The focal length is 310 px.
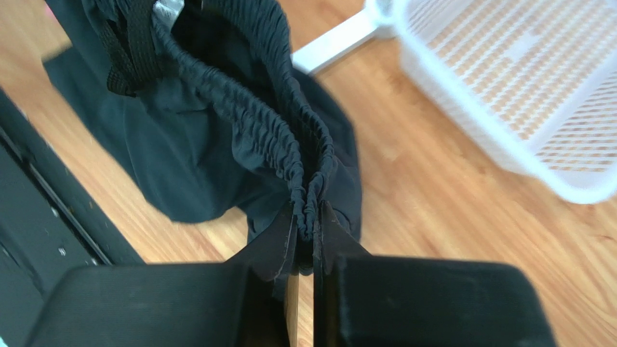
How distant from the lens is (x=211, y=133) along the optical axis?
11.90 inches

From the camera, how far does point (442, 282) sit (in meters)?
0.033

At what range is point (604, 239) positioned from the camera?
375 millimetres

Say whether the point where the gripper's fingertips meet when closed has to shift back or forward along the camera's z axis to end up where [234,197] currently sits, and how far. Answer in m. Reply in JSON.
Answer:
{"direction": "forward", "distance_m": 0.178}

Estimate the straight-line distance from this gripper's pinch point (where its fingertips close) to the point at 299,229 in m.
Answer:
0.039

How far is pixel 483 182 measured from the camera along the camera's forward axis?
375 mm

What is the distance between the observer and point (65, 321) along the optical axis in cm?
3.1

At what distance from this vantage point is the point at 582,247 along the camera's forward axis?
372mm

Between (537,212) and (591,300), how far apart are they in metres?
0.117

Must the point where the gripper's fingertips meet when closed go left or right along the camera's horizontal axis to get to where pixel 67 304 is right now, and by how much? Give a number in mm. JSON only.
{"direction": "left", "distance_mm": 24}

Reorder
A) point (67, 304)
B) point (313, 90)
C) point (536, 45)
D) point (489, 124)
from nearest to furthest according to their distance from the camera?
point (67, 304), point (489, 124), point (313, 90), point (536, 45)

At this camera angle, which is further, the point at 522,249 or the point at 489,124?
the point at 522,249

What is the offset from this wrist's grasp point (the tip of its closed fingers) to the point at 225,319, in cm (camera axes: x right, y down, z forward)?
(-0.8, -0.2, -11.7)

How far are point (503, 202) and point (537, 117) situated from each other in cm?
11.5

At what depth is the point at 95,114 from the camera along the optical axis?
0.347 meters

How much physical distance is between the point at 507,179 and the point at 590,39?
218 millimetres

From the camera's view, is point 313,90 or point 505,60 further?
point 505,60

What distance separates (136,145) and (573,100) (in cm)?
52.1

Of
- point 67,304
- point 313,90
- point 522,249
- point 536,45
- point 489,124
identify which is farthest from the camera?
point 536,45

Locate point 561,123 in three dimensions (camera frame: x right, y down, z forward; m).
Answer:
(0.314, -0.059, 0.375)

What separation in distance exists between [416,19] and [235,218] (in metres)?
0.292

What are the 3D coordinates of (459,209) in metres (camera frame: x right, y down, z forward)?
(0.185, 0.044, 0.370)

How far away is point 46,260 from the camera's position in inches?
13.26

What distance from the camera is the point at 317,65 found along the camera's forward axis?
0.361 meters

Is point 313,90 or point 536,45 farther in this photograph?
point 536,45

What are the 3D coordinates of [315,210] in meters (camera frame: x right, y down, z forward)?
(0.004, 0.015, 0.122)
